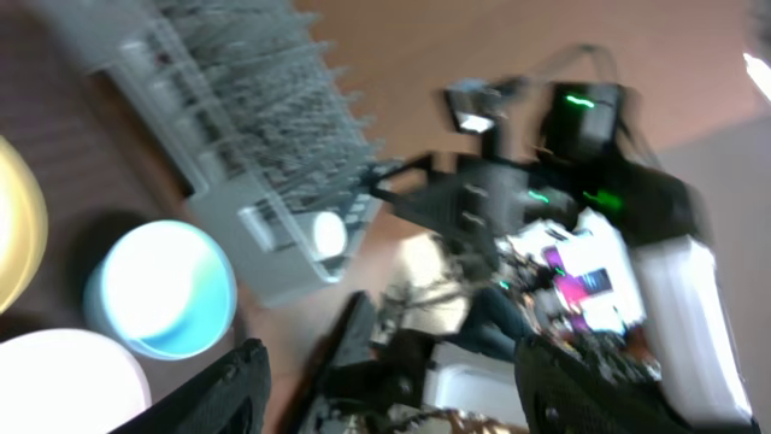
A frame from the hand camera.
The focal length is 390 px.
Estimate the straight-line distance from the gripper tips to the yellow plate near (x=22, y=205). Give it in mm. -> 328
